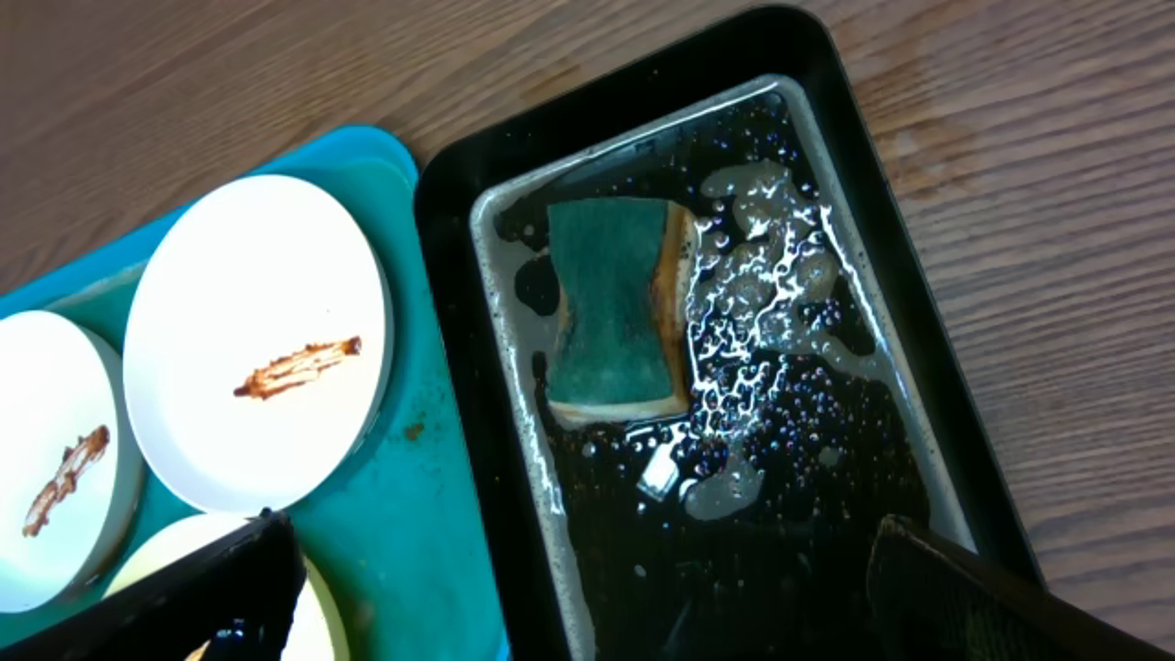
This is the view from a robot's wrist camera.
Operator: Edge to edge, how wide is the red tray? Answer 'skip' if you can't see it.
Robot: skip
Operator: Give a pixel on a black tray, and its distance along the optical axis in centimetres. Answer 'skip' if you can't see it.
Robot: (x=461, y=184), 28.7 cm
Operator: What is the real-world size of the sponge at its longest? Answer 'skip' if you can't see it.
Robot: Approx. 9.3 cm.
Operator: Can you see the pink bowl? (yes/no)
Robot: No.
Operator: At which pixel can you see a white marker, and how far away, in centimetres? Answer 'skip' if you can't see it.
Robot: skip
